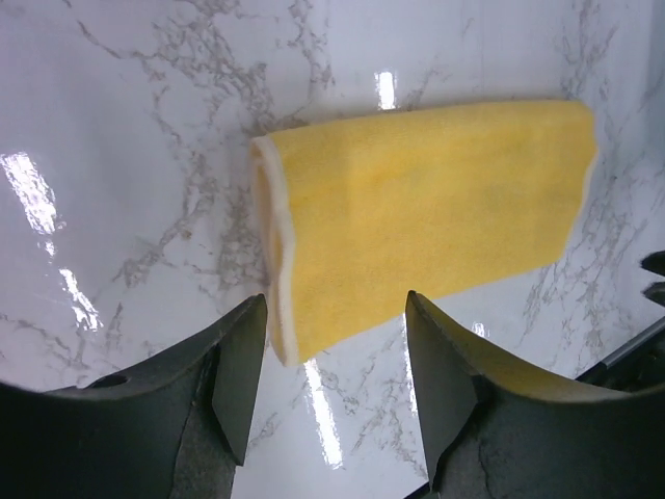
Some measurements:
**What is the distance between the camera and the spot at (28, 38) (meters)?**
0.150

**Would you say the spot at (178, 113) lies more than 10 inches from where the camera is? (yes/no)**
No

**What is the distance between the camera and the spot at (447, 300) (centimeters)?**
31.0

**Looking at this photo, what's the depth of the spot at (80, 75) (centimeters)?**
16.1

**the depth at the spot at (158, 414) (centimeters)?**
6.2

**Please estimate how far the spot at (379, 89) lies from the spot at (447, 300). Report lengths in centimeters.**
16.4

